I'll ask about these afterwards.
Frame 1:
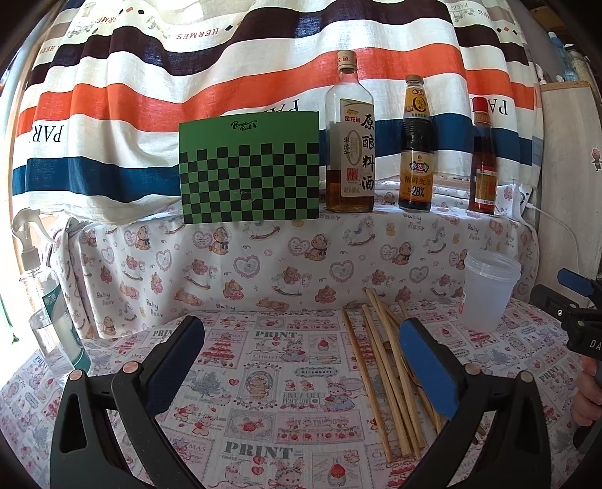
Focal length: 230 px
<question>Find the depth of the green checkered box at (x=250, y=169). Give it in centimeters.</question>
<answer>About 25.3cm.</answer>
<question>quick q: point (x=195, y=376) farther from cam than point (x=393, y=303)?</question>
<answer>Nope.</answer>
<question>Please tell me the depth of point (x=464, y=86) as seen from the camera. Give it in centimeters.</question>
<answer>About 23.9cm.</answer>
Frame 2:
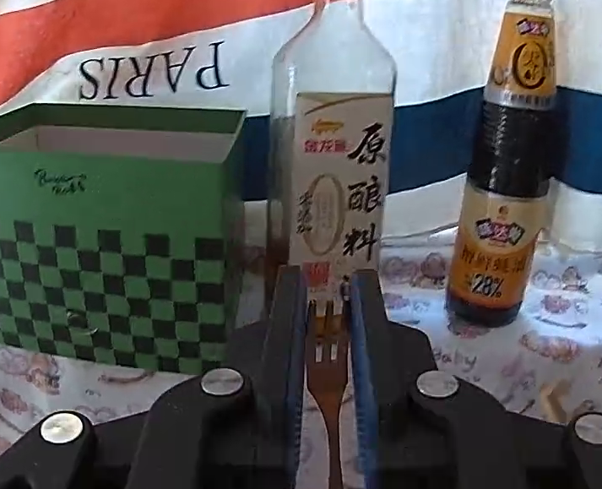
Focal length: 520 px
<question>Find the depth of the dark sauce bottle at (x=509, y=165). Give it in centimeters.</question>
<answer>About 31.5cm.</answer>
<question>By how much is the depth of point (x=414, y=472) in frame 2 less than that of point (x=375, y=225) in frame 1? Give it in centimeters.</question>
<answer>23.7cm.</answer>
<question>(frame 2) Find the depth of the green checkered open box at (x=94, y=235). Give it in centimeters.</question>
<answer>About 25.9cm.</answer>
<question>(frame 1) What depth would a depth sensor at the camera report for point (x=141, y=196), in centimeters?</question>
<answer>About 30.9cm.</answer>
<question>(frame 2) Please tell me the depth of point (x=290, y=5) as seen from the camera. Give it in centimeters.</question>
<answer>About 30.2cm.</answer>
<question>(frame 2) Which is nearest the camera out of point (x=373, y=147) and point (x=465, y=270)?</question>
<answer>Point (x=373, y=147).</answer>
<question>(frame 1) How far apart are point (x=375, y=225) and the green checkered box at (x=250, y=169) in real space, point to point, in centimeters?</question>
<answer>About 18.1cm.</answer>
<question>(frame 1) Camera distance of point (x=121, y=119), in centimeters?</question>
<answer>About 22.9cm.</answer>
